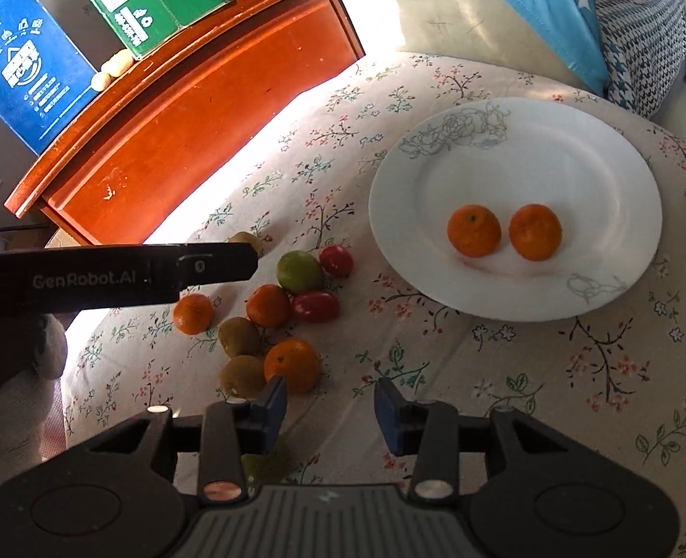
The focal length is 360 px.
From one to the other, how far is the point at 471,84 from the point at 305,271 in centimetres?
25.0

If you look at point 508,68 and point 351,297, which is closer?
point 351,297

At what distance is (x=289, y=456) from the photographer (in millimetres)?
180

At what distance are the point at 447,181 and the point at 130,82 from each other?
32.3cm

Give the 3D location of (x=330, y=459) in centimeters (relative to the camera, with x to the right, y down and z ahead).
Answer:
(-0.6, 9.4, 17.2)

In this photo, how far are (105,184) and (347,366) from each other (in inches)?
13.58

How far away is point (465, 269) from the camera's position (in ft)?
0.65

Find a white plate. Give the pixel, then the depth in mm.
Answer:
(549, 159), 219 mm

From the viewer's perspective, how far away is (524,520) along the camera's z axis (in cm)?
4.3

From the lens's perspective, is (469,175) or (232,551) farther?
(469,175)

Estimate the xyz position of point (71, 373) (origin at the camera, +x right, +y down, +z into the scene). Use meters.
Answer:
(-0.299, 0.100, 0.304)

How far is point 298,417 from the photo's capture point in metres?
0.19

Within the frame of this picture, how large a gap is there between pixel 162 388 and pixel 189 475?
81 millimetres

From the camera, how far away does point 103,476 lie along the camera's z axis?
49 millimetres

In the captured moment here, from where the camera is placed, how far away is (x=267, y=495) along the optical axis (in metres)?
0.05

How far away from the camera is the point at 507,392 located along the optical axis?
0.521ft

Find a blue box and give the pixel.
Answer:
(23, 67)

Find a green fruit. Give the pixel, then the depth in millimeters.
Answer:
(299,272), 225 millimeters

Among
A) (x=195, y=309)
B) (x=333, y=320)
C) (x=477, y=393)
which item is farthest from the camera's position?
(x=195, y=309)

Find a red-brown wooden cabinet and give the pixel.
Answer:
(197, 120)

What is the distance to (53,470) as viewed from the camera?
0.148 ft
